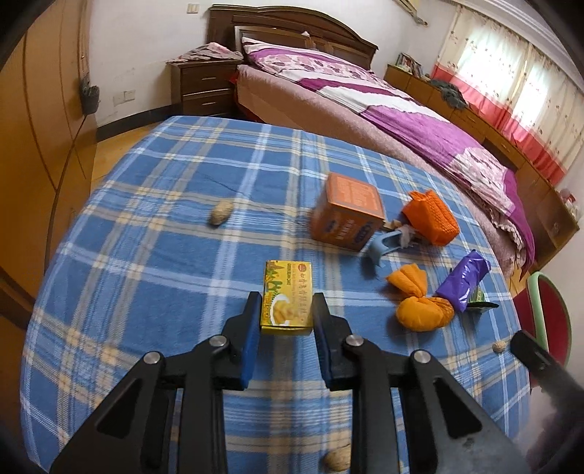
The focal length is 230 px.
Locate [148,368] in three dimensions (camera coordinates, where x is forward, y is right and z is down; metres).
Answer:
(0.057, -0.049, 0.044)

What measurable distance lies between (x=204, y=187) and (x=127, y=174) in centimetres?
10.1

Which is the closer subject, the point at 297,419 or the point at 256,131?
the point at 297,419

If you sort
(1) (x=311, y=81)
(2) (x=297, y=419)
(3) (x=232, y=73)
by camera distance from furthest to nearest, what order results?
(3) (x=232, y=73)
(1) (x=311, y=81)
(2) (x=297, y=419)

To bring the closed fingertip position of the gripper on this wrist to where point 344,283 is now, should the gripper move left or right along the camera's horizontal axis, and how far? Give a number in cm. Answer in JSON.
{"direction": "right", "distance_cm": 4.4}

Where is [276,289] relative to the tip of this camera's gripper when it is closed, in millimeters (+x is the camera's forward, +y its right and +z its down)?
(-11, -7, -9)

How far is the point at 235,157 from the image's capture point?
250mm

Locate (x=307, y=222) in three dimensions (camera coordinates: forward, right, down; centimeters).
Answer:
(20.5, 1.7, -1.7)

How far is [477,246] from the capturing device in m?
0.260

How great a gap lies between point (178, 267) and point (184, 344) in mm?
58

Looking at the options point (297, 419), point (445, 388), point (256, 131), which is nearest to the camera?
point (445, 388)

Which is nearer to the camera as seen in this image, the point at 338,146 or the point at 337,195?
the point at 337,195

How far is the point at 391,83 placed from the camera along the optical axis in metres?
2.441

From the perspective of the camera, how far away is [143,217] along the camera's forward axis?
0.170m

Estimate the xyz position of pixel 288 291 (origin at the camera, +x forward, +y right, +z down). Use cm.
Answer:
(12.0, -0.1, 2.7)

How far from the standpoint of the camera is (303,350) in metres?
0.133

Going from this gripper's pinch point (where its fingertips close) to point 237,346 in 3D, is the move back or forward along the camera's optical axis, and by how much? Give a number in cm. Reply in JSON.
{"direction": "back", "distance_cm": 5.4}

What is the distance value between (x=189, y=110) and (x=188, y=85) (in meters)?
0.191

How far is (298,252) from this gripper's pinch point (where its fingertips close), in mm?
59

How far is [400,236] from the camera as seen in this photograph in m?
0.202

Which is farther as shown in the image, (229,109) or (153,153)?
(229,109)

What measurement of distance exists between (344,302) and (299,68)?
159.3cm

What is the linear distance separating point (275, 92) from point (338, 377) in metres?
1.307

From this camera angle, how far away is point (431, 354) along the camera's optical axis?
2.54 inches

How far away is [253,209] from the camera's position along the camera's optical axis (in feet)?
0.666

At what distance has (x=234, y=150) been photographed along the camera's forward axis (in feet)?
0.852

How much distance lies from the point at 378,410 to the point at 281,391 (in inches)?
3.40
